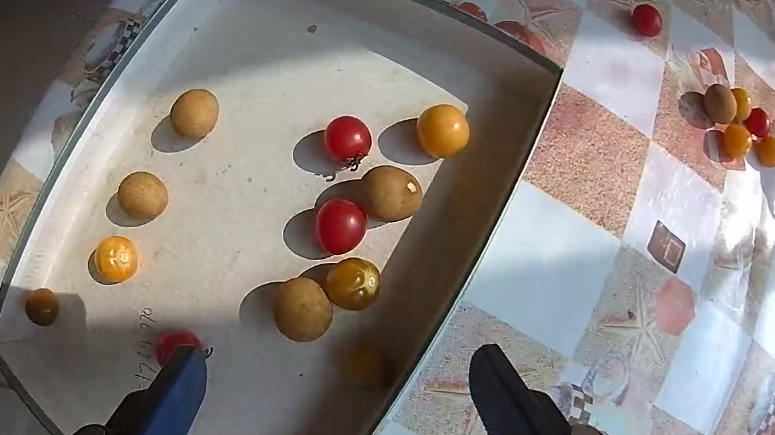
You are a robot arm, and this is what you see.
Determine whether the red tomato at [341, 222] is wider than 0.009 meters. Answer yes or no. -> Yes
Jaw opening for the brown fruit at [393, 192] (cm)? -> 2.4 centimeters
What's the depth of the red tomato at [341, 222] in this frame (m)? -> 0.176 meters
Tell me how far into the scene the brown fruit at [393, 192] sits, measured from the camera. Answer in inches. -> 6.7 inches
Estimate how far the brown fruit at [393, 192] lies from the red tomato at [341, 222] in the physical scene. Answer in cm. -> 2.6 centimeters
